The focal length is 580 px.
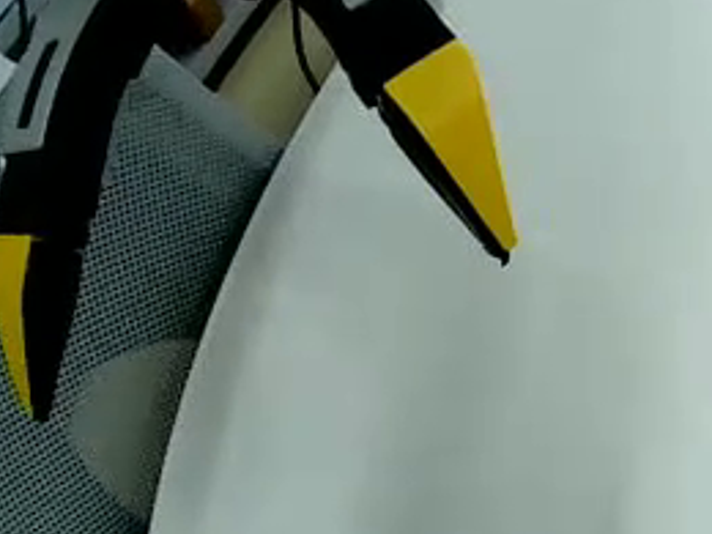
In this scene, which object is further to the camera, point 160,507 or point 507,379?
point 160,507

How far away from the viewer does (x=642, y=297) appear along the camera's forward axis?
0.728ft

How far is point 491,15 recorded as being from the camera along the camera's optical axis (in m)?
0.333

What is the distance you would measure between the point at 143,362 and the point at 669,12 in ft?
1.186

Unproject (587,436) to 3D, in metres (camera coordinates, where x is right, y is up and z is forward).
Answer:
(0.089, -0.066, 0.206)

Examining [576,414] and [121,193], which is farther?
[121,193]

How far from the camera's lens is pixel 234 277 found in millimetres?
308

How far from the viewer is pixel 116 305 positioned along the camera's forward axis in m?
0.305

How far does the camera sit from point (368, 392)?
0.250 m

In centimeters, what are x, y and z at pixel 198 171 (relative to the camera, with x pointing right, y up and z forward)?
(-9.2, 5.4, 31.9)

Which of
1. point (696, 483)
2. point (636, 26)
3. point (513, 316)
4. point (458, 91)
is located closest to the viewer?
point (458, 91)

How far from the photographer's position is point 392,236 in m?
0.281

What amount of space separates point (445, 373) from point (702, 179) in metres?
0.151

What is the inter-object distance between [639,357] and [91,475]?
0.290m

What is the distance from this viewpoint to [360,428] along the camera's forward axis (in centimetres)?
24.5

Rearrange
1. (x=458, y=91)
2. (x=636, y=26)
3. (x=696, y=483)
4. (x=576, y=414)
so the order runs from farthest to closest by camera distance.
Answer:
(x=636, y=26)
(x=576, y=414)
(x=696, y=483)
(x=458, y=91)

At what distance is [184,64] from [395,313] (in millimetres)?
1472

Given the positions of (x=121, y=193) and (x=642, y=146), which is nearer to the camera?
(x=642, y=146)

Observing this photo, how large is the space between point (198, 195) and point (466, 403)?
7.50 inches

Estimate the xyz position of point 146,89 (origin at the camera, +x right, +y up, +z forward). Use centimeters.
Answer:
(-11.9, 9.5, 29.0)

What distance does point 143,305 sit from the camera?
0.312 meters

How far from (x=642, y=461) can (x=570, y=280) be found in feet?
0.275

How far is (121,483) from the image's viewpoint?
0.983 feet
